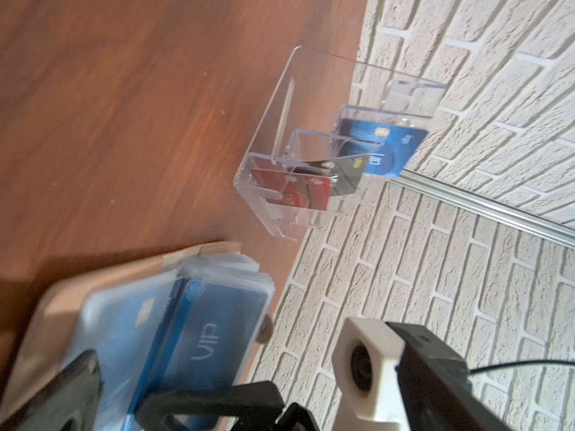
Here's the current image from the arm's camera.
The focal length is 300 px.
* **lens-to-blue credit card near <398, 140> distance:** 20.8 centimetres
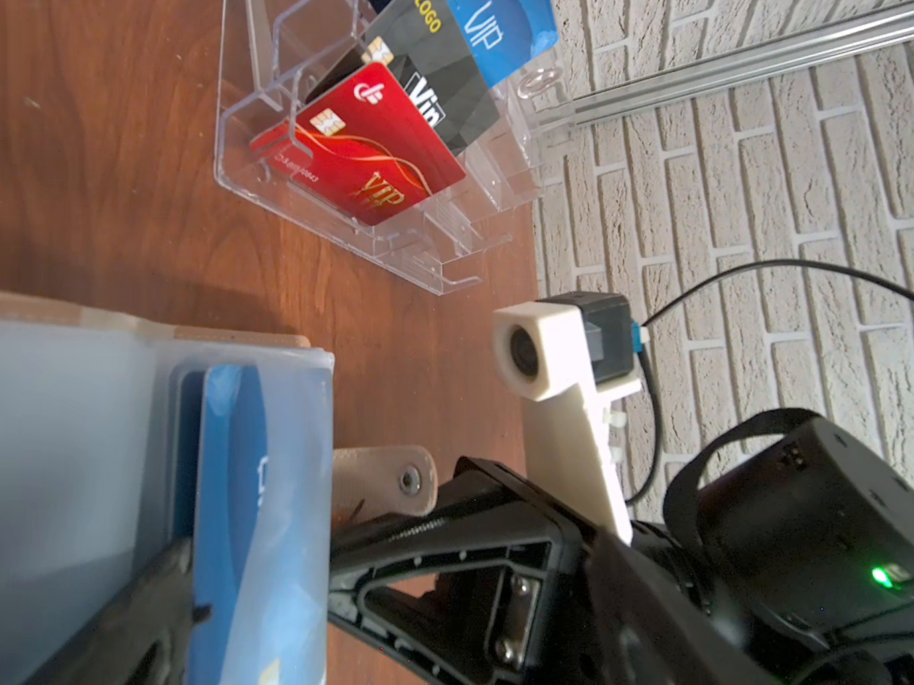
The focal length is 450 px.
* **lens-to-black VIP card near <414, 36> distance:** 15.0 centimetres
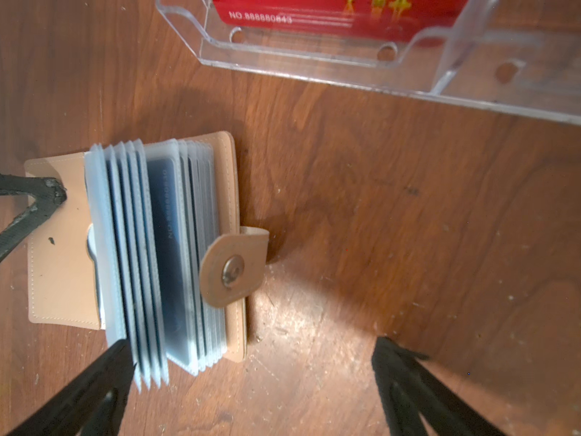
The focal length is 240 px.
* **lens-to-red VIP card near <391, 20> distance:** 8.0 centimetres
